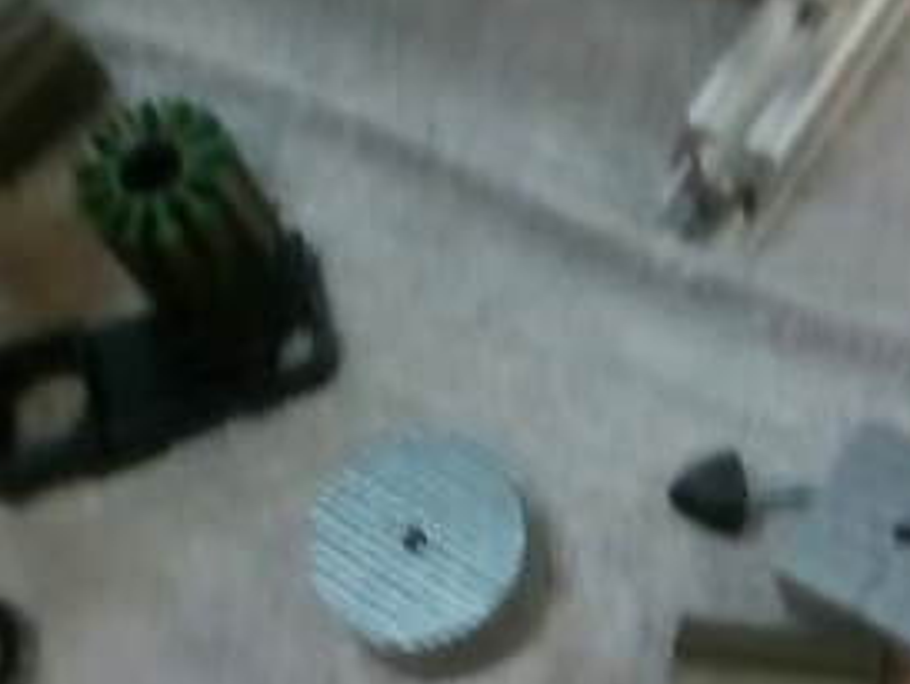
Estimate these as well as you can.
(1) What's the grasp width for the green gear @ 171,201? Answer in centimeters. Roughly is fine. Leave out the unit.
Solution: 4
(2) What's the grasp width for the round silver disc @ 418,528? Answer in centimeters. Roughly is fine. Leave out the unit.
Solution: 5
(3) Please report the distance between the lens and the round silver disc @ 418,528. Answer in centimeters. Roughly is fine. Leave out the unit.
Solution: 44
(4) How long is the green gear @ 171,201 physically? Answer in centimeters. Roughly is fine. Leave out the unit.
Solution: 5
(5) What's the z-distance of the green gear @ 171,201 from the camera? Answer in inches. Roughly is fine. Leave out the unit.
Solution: 19
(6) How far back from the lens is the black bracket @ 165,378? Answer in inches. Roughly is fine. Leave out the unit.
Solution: 19
